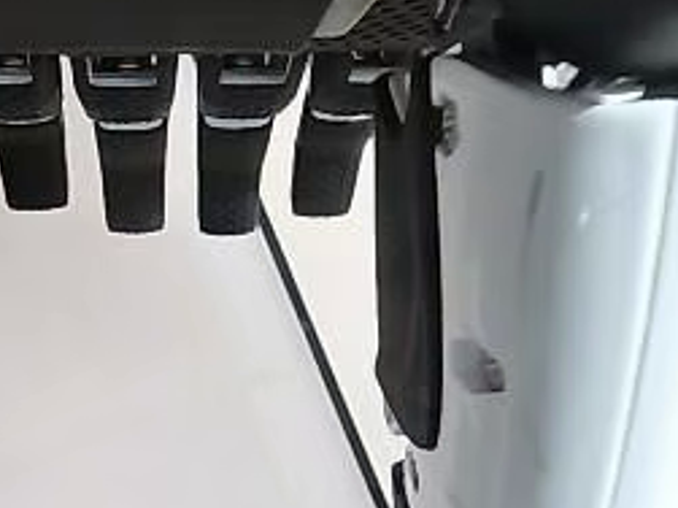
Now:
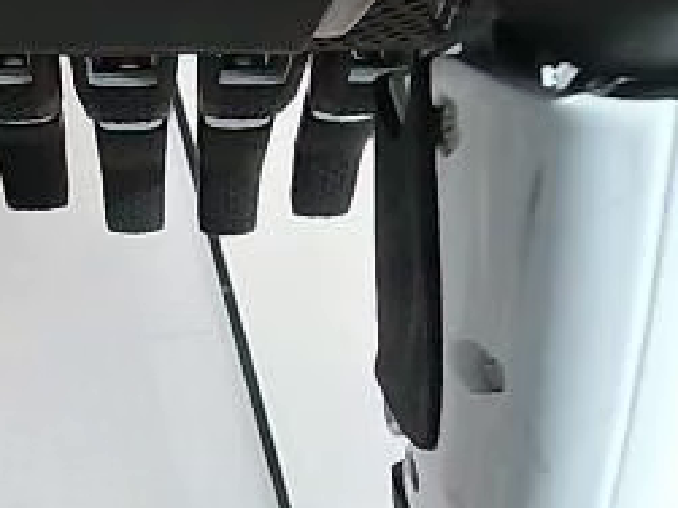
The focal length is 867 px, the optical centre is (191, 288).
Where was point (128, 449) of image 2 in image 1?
[246, 499]
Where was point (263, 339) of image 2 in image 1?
[352, 371]
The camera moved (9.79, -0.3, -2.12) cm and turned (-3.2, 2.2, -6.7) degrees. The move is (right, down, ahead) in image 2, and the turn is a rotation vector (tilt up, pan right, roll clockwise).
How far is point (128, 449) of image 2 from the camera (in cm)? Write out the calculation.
Same point in image 1: (246, 499)
Lens distortion: small
Corrected for the turn = (246, 499) rotated by (3.2, -2.2, 6.7) degrees = (190, 451)
Parallax in x = 190 - 128 = 62 px
Pixels from centre = 190 - 191 = -1 px
Depth = (focal length × move right - pixels from centre × move ahead) / parallax = (867 × 9.79 - (-1) × (-2.12)) / 62 = (8487.93 - 2.12) / 62 = 8485.81 / 62 = 136.9 cm
